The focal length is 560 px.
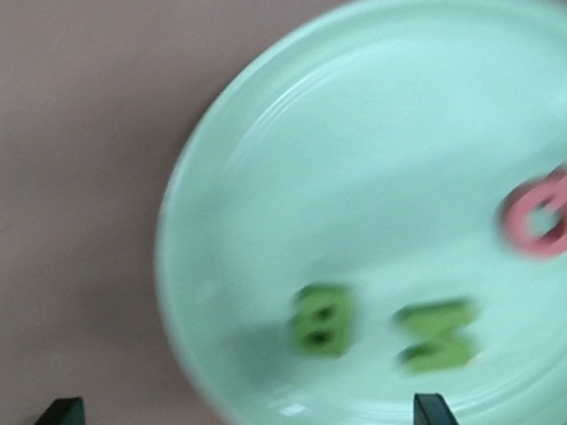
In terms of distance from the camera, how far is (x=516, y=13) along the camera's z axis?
18.0cm

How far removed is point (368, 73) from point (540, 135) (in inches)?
2.81

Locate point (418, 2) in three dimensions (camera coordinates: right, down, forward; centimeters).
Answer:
(4.4, -6.8, 17.7)

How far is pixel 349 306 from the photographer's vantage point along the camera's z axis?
23.3 centimetres

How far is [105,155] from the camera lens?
219 millimetres

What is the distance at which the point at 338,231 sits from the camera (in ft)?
0.740

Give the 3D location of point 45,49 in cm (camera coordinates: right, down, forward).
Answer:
(-8.9, -6.1, 20.6)

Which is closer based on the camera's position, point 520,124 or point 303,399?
point 520,124

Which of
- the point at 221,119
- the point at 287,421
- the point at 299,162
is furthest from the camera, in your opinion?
the point at 287,421

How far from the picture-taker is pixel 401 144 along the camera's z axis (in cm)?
21.4

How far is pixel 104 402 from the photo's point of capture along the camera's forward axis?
257mm

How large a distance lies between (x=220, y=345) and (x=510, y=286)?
12.3cm

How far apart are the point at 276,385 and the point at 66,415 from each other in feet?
0.383

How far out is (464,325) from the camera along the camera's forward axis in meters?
0.237

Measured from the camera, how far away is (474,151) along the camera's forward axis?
0.704 feet

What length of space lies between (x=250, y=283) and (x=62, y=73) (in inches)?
4.33

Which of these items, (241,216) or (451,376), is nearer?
(241,216)

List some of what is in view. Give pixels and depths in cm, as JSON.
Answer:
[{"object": "pink letter", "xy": [546, 214], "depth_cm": 22.2}]
